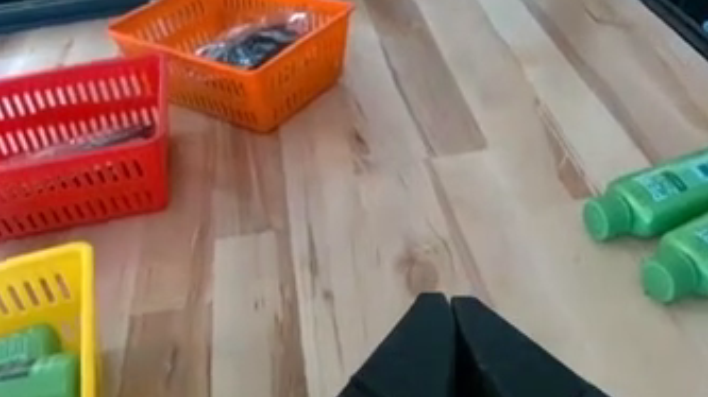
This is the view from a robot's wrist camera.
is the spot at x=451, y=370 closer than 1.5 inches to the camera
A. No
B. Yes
A.
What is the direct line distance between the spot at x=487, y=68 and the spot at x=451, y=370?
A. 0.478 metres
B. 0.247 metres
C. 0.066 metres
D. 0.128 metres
A.
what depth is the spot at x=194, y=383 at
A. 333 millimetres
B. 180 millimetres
A.
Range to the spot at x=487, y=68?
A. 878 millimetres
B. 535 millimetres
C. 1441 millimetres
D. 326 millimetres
B.
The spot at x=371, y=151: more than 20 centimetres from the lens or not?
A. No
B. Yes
B.
